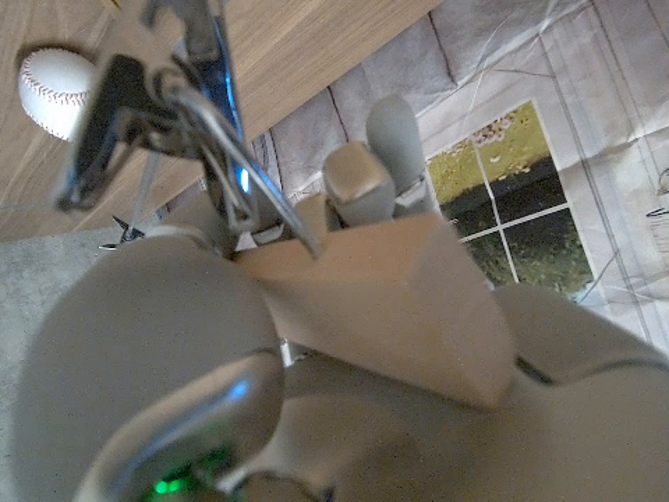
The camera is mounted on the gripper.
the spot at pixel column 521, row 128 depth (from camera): 16in.
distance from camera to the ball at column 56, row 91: 10in.
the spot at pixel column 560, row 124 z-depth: 15in.
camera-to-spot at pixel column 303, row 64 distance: 18in.
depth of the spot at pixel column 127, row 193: 26in.
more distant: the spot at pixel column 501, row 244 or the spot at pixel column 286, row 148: The spot at pixel column 286, row 148.
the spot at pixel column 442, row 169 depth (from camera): 19in.
